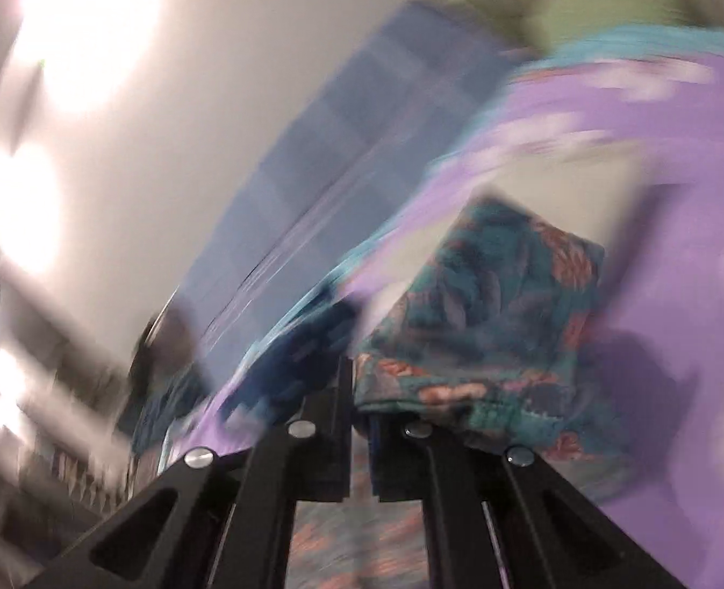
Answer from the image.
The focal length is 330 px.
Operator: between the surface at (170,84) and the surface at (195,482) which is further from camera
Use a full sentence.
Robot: Of the surface at (170,84) and the surface at (195,482), the one sitting further away is the surface at (170,84).
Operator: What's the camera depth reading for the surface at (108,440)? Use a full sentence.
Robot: In this image, the depth of the surface at (108,440) is roughly 89.8 in.
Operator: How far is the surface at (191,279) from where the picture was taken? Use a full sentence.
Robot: The distance between the lens and the surface at (191,279) is 46.6 in.
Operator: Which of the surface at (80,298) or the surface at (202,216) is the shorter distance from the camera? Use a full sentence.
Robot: The nearer to the camera, of the surface at (80,298) and the surface at (202,216), is the surface at (202,216).
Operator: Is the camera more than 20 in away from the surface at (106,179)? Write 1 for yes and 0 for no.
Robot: 1
